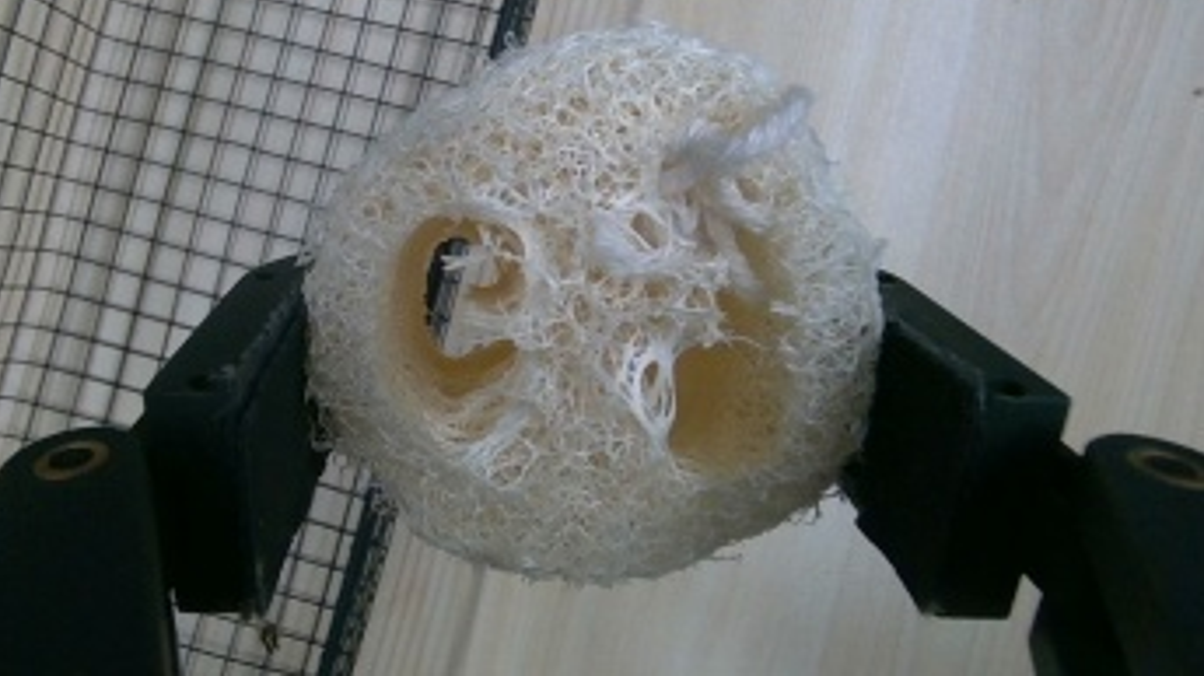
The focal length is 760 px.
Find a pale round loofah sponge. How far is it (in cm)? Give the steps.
Pixel: (617, 422)
Edge pixels: (333, 440), (839, 193)
Apparent size = √((839 - 333)² + (440 - 193)²) = 563 px
Real size ≈ 6.1 cm
Distance = focal length · real size / apparent size = 760 · 6.1 / 563 = 8.2 cm
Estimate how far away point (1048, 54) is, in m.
0.250
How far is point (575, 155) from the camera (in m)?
0.077
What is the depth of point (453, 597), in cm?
25.3
